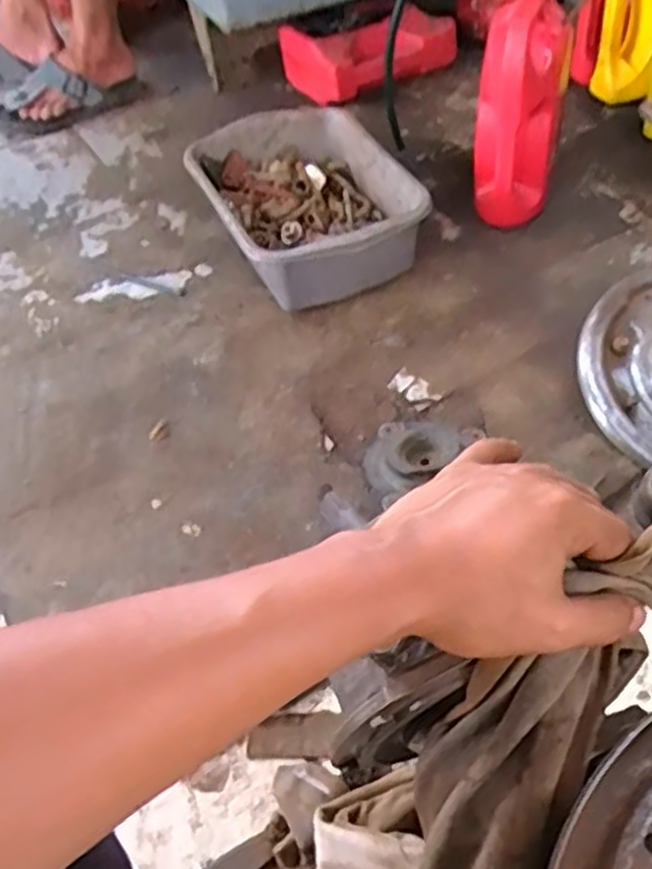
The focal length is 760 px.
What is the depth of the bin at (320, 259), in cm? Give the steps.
Endpoints: (257, 113), (372, 289)
Real size ≈ 30.5 cm
Size in pixels = √((372 − 257)² + (289 − 113)²) = 210 px
Depth = focal length × real size / size in pixels = 760 × 30.5 / 210 = 110.4 cm
